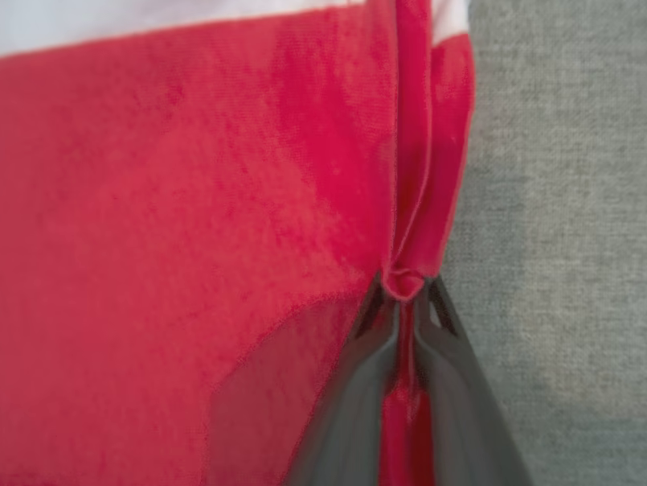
How far from the camera would you say point (438, 380) is? Give it in cm.
6.7
In three-dimensional space, how far apart are point (438, 380) and point (358, 202)? Give it in cm.
4.2
Along the viewing direction, how far away is point (407, 66)? Give it in cm.
8.5
i need the depth for point (378, 68)
Give it in cm.
8.6
If I drew a straight line from point (407, 66) to point (617, 240), how long would it be? Give it in cm.
6.3
What distance is point (537, 324) from the camera at? Give it in cm.
8.9
